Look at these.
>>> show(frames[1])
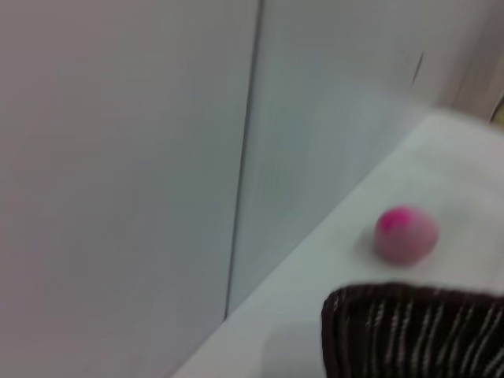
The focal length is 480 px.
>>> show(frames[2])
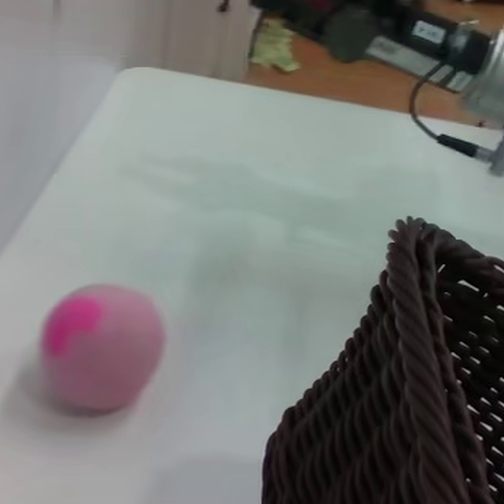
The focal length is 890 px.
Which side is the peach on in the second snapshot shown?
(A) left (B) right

A

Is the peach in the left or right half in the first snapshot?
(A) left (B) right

B

